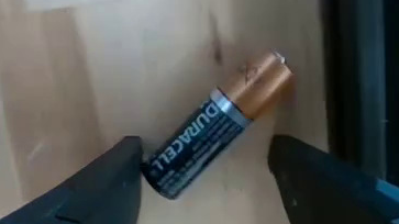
Relative to the end effector, the black frame rail @ [361, 34] falls on the right.
The gripper is lined up with the black-and-copper battery @ [213, 125] once it moves 0.1 inches to the left and 0.6 inches up.
On the wrist cam picture, the black frame rail @ [361, 34] is away from where the fingers aim, vertically, by 1.5 inches up.
The range from the camera to the black frame rail @ [361, 34] is 3.5 inches.
